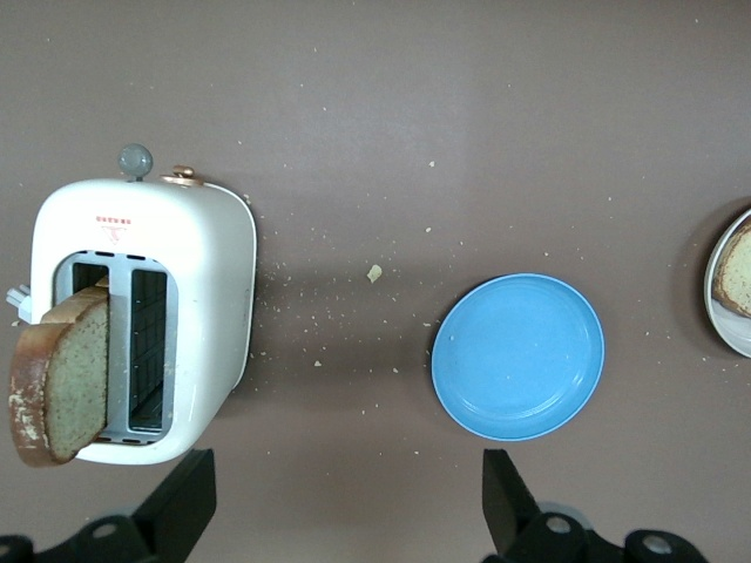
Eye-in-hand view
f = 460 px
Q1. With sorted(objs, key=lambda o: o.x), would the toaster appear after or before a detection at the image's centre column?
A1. before

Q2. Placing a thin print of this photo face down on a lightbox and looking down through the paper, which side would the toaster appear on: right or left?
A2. right

